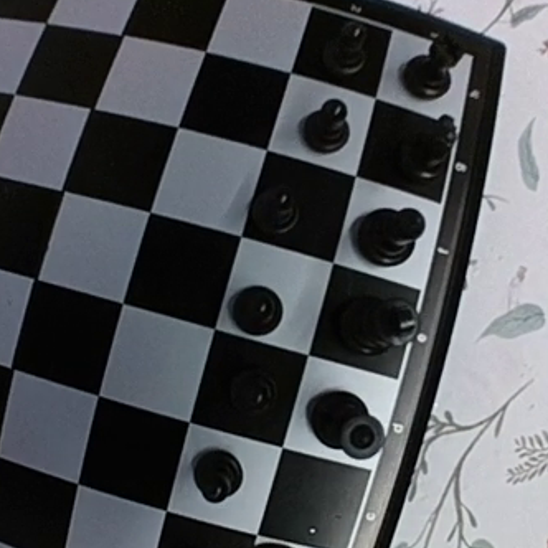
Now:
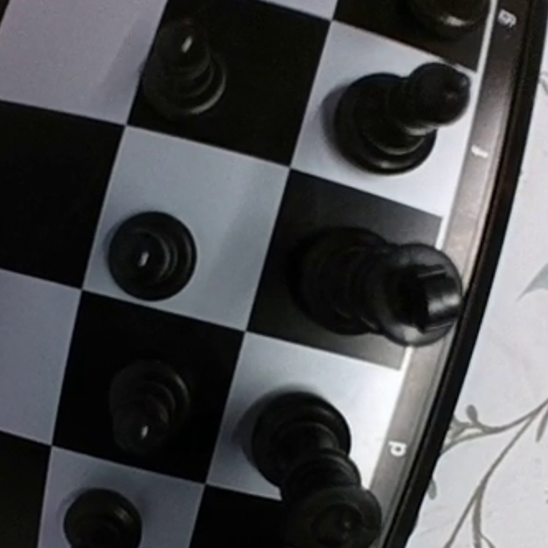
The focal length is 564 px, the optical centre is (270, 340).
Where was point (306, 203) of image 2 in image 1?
[342, 283]
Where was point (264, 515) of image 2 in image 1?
[318, 468]
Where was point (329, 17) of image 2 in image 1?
[354, 175]
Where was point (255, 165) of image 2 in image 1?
[314, 262]
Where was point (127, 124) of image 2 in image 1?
[242, 236]
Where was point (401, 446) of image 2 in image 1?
[400, 426]
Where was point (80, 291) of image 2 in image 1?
[213, 330]
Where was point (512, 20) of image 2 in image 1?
[464, 168]
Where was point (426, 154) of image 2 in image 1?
[409, 254]
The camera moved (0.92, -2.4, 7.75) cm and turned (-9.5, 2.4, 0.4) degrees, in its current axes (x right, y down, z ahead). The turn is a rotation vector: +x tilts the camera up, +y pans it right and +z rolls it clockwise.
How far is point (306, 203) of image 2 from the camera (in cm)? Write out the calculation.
Match in image 1: (342, 283)
Lens distortion: small
Corrected for the turn = (342, 283) rotated by (9.5, -2.4, -0.4) degrees = (319, 186)
Parallax in y = 186 − 203 = -17 px
Pixels from centre = 186 − 340 = -154 px
Depth = (focal length × move down − pixels from centre × move ahead) / parallax = (564 × (-2.4) − (-154) × 7.75) / (-17) = (-1353.6 − (-1193.5)) / (-17) = -160.1 / (-17) = 9.4 cm
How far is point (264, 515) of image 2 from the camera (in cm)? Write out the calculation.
Match in image 1: (318, 468)
Lens distortion: too large to triangulate
Depth by eye ≈ 11.1 cm
